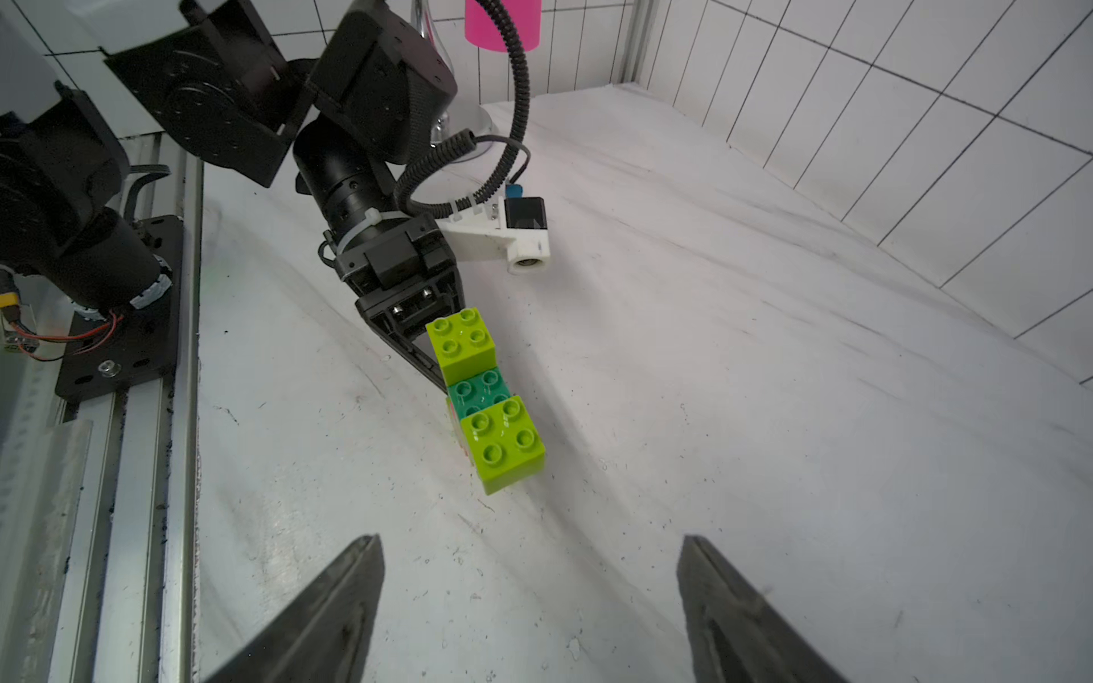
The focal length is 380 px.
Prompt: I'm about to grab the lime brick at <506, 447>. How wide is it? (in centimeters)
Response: My estimate is 3.1 centimeters.

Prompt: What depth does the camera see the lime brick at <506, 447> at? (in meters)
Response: The lime brick at <506, 447> sits about 0.176 meters away.

